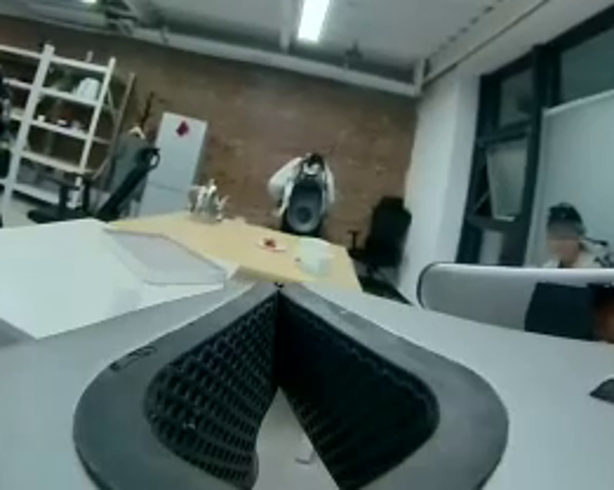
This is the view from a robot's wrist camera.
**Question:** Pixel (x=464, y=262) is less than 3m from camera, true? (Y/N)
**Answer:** N

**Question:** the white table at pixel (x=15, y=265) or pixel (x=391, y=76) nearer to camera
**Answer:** the white table at pixel (x=15, y=265)

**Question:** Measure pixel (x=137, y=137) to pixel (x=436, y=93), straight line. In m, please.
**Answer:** approx. 3.46m

